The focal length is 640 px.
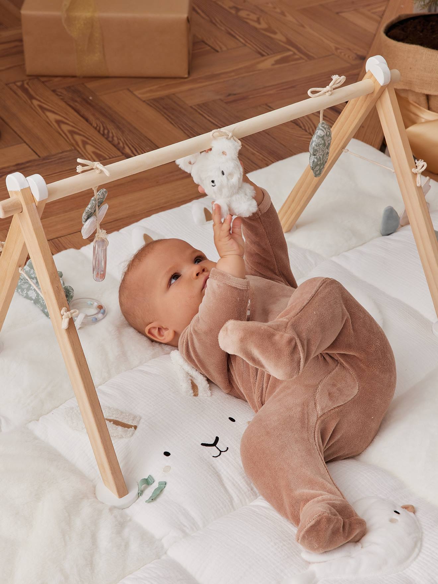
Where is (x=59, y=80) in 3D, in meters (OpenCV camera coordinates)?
(-0.56, -0.75, 2.25)

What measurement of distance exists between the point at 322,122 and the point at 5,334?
681 millimetres

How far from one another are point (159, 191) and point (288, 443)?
108 centimetres

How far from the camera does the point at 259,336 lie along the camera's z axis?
79 cm

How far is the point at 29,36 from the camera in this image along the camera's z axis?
2129mm

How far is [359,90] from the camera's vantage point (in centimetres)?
106

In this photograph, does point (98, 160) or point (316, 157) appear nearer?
point (316, 157)

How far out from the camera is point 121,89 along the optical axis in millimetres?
2229

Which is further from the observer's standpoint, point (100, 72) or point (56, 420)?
point (100, 72)

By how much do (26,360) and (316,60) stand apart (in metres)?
1.76

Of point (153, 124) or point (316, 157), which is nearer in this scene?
point (316, 157)

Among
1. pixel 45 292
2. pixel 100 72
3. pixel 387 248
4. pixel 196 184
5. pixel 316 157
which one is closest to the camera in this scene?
pixel 45 292

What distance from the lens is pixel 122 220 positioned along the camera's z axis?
1693 mm

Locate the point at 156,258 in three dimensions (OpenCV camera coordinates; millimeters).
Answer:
(-107, -56, 1088)

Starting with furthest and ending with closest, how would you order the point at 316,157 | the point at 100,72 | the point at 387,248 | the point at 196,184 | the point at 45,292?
the point at 100,72 > the point at 196,184 > the point at 387,248 > the point at 316,157 > the point at 45,292

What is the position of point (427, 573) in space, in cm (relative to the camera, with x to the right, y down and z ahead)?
(26, 35, 79)

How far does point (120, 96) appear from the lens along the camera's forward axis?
86.4 inches

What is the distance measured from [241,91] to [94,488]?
166 centimetres

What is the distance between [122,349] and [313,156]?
0.48 m

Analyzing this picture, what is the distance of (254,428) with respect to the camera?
3.00 ft

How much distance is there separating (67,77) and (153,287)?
1483 mm

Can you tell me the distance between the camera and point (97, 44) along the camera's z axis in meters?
2.17

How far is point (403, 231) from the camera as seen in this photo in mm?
1466
